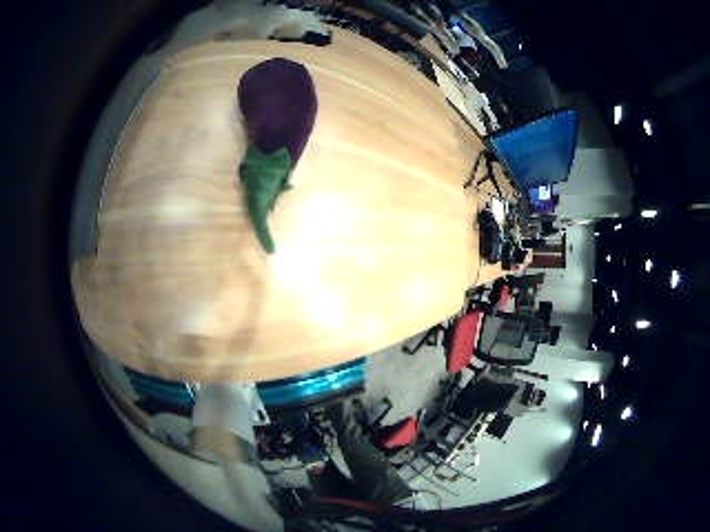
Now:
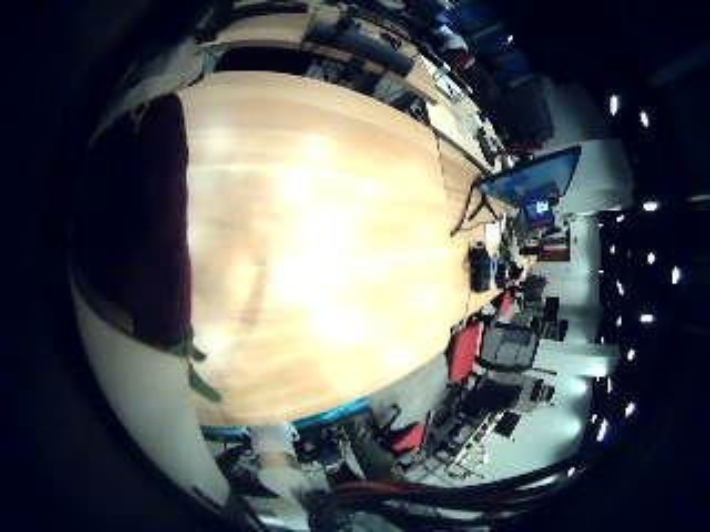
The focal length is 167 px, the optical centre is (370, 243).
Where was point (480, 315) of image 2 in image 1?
[480, 302]
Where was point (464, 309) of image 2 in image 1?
[474, 275]
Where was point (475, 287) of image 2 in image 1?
[485, 251]
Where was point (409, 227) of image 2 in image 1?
[423, 150]
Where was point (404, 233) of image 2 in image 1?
[419, 154]
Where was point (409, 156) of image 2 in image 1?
[421, 96]
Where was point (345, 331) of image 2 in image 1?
[347, 235]
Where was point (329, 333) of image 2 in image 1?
[326, 231]
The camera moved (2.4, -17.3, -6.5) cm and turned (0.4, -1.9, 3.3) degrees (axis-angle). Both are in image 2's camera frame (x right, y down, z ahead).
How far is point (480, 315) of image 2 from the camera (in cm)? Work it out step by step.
Match in image 1: (480, 302)
Lens distortion: too large to triangulate
Depth by eye ≈ 114.9 cm
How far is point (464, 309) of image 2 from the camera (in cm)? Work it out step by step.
Match in image 1: (474, 275)
Lens distortion: too large to triangulate
Depth by eye ≈ 61.7 cm
